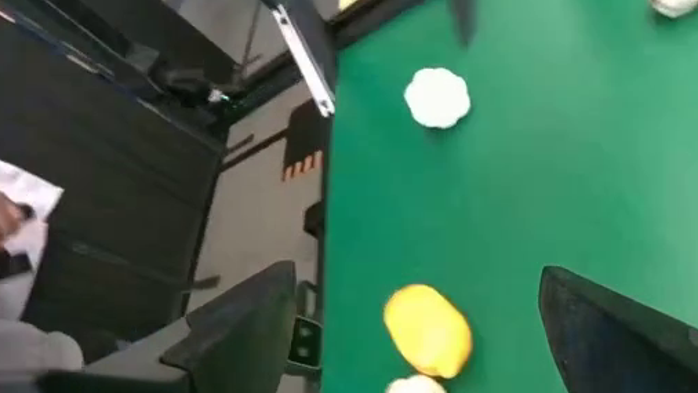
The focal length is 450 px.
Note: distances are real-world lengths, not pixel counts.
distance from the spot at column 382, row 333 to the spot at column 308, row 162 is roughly 5.9 feet
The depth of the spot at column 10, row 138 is 6.1 feet.
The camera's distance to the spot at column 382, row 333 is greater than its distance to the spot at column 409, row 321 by 0.2 feet.
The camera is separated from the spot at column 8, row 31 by 6.5 feet.
